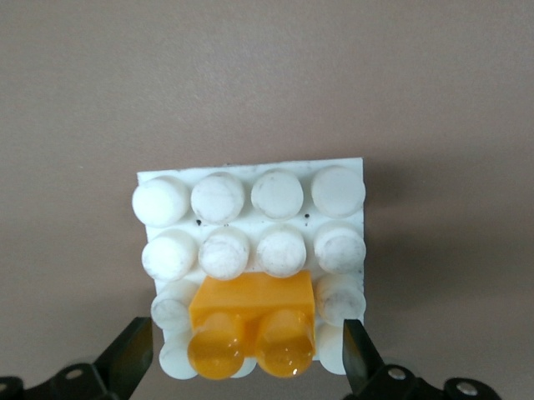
Prompt: the depth at the yellow block?
Response: 15.7cm

Prompt: How far above or below the gripper's pointing line does the yellow block sit in the in-hand camera?
Response: Up 0.9cm

Prompt: What's the left-right separation from the fingertips to the yellow block?
Response: Right 0.4cm

